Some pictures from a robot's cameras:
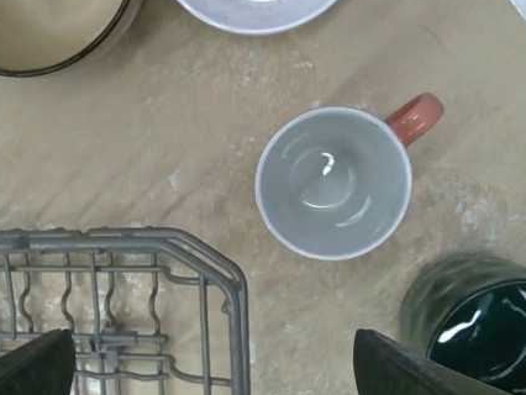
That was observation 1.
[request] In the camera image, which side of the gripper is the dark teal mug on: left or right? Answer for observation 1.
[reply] Right
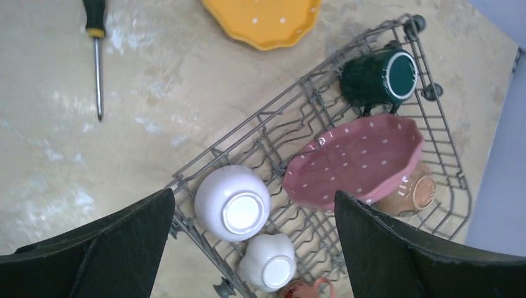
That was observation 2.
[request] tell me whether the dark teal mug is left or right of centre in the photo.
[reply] Right
